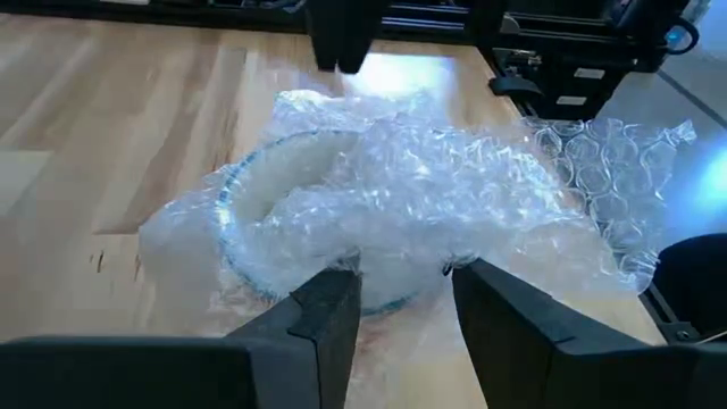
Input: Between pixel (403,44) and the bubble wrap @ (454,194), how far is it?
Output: I'd say 40.1 cm.
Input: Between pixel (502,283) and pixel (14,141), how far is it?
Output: I'd say 34.9 cm.
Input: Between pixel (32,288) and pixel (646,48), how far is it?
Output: I'd say 69.6 cm.
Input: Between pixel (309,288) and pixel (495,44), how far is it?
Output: I'd say 49.2 cm.
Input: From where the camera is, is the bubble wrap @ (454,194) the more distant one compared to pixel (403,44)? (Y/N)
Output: N
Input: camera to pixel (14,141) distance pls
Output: Depth: 26.7 cm.
